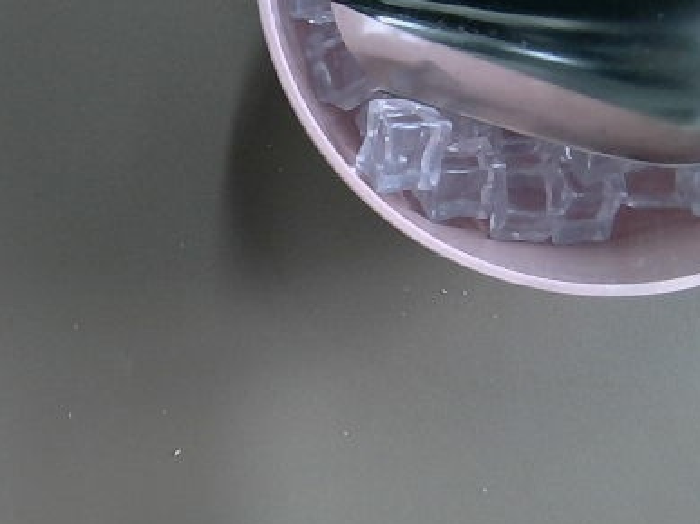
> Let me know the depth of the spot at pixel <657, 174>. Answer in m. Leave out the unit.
0.285
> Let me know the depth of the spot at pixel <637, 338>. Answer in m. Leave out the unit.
0.345
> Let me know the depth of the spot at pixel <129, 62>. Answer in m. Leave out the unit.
0.331
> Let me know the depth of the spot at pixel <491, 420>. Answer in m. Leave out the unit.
0.341
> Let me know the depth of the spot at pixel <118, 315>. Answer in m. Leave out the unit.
0.331
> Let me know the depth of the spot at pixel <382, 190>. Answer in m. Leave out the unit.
0.267
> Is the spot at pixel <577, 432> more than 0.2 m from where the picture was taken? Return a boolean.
True
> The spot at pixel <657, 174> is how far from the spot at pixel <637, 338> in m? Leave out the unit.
0.085
